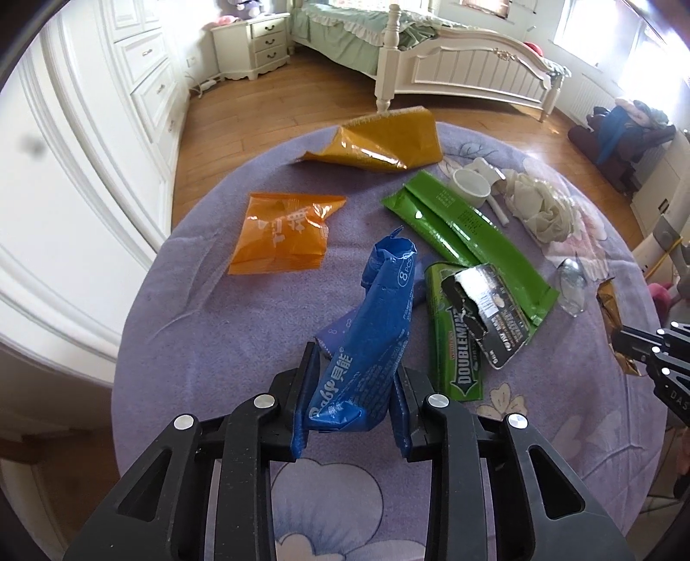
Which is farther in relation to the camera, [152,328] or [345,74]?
[345,74]

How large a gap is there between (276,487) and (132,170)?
0.837m

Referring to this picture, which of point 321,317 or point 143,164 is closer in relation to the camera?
point 321,317

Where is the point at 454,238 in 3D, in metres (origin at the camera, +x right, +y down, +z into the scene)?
(0.077, -0.035, 0.177)

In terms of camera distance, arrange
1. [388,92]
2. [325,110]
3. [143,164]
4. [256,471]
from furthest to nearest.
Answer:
1. [325,110]
2. [388,92]
3. [143,164]
4. [256,471]

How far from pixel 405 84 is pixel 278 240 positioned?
1507 mm

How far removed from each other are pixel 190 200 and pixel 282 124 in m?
0.644

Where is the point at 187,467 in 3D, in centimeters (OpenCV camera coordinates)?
(-4.1, 4.6, 4.8)

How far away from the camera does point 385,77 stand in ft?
3.387

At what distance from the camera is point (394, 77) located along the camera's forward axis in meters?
1.037

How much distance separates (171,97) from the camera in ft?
3.029

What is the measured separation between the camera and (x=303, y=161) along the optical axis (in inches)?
8.11

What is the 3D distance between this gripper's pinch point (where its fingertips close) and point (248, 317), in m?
0.063

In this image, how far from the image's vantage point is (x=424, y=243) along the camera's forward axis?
180mm

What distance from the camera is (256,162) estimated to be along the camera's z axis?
205 millimetres

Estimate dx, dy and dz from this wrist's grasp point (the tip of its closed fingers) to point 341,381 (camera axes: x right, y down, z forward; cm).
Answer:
(-0.1, -0.6, -5.1)

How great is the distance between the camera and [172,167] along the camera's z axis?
95.5cm

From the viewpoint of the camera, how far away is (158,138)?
75.3 cm

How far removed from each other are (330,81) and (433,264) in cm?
205.0

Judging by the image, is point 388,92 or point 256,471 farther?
point 388,92

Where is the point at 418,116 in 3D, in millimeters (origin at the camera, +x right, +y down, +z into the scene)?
(64, -151, 193)

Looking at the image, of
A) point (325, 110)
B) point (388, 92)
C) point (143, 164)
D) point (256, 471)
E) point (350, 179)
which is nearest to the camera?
point (256, 471)

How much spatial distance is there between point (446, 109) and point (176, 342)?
1.921 metres

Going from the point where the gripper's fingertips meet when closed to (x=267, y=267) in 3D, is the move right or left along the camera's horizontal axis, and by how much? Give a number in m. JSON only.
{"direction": "left", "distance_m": 0.045}

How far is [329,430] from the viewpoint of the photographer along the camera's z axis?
77 millimetres

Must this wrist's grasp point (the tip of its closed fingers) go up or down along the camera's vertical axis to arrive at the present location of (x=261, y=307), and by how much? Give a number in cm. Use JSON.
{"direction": "up", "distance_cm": 2.3}

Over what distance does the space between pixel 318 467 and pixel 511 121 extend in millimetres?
2345
